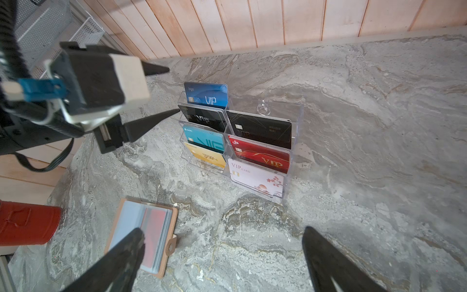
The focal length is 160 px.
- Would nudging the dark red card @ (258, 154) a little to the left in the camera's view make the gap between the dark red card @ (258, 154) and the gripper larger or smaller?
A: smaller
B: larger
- A
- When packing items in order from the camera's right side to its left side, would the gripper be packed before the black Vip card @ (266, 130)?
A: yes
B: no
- B
